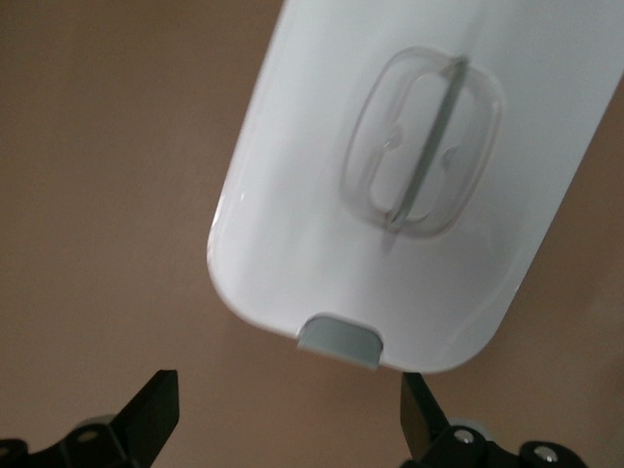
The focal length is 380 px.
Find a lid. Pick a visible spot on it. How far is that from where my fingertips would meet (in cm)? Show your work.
Where the fingertips would meet: at (291, 381), depth ≈ 16.4 cm
Lid: at (322, 253), depth ≈ 27.6 cm
Ahead = object depth − fingertip depth = 27.6 − 16.4 = 11.2 cm
Right of the fingertips ≈ 1.6 cm
Down from the fingertips ≈ -5.2 cm
Distance = √(ahead² + right² + down²) = √(11.2² + 1.6² + (-5.2)²) = 12.5 cm
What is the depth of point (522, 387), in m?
0.483
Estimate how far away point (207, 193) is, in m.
0.409
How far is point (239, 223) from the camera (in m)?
0.267
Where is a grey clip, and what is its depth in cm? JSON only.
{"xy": [335, 339], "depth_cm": 28.9}
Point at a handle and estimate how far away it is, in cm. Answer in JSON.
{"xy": [423, 161], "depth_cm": 26.7}
